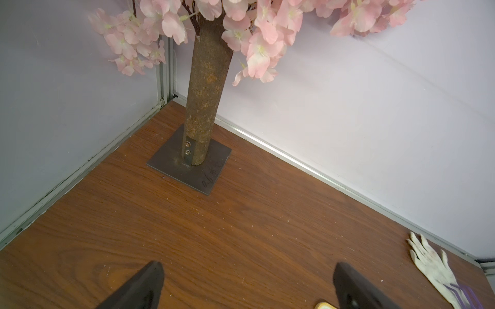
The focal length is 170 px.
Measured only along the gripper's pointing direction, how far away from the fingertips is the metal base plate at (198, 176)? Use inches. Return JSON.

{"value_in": 10.7}

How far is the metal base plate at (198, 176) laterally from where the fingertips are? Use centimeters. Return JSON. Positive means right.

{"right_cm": -10.9}

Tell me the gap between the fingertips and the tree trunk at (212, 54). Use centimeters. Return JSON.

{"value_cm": 22.3}

